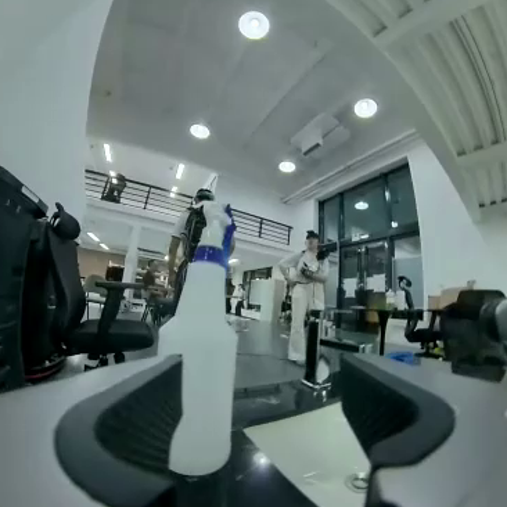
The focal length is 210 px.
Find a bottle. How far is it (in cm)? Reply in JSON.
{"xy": [202, 374], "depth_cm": 16.4}
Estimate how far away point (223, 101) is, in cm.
450.0
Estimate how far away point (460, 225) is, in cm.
319.4
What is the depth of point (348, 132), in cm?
486.1
